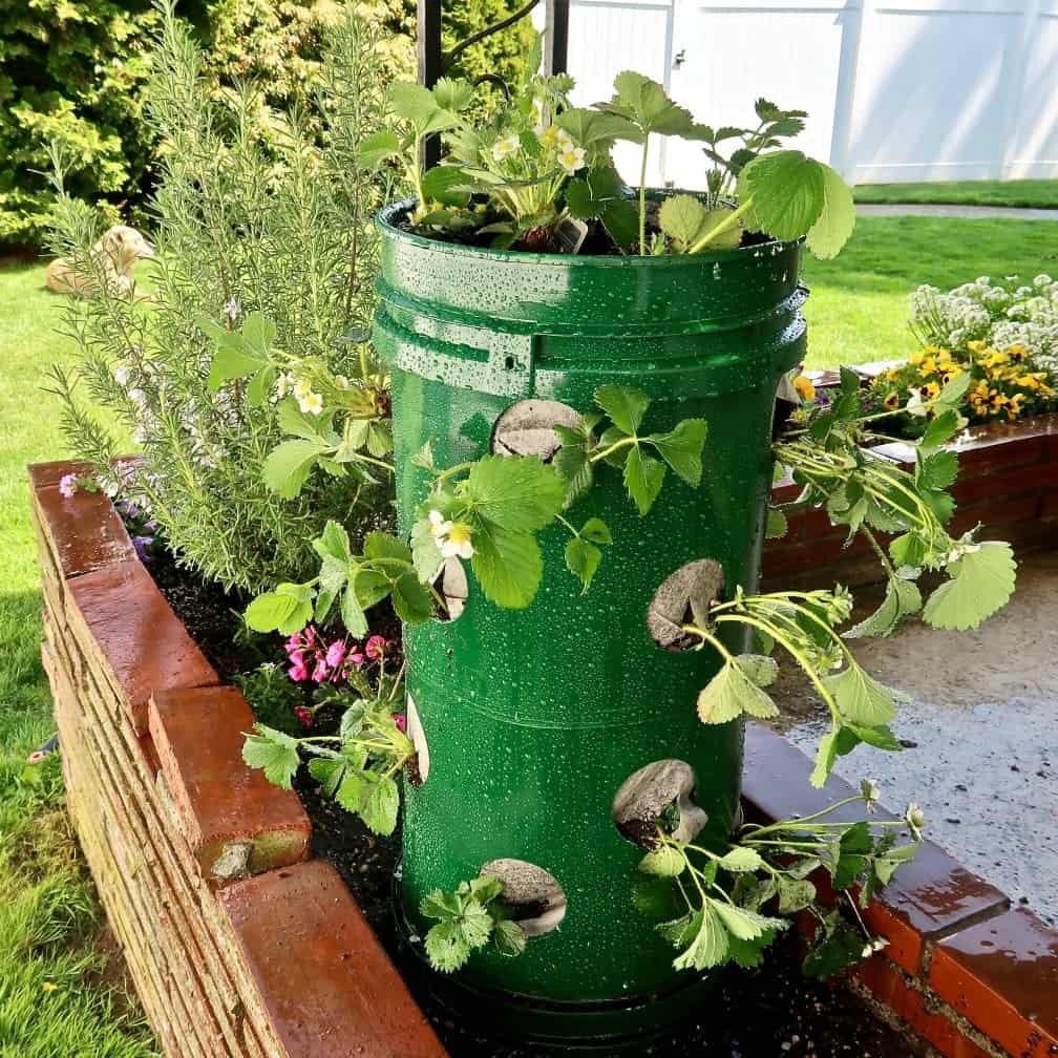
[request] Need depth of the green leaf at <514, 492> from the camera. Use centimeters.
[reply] 110.4 cm
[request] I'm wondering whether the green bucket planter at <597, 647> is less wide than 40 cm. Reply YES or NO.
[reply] YES
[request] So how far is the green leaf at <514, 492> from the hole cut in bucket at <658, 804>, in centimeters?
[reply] 34.7 cm
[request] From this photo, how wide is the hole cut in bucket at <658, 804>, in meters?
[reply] 0.067 m
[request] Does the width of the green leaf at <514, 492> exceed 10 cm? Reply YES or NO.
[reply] NO
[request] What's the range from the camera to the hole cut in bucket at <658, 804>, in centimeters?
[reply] 133.2 cm
